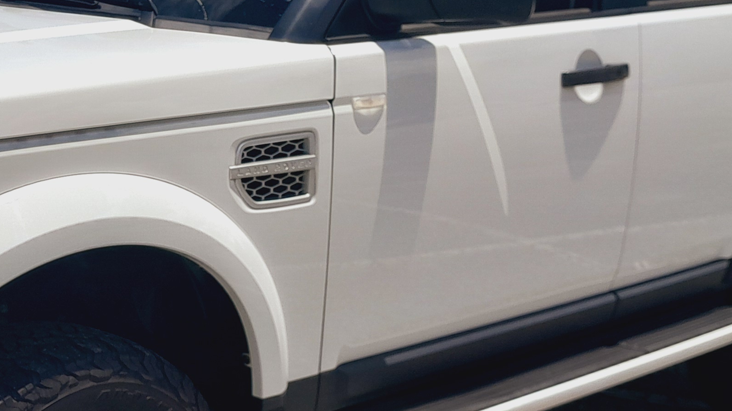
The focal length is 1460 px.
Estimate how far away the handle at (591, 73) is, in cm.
349.9
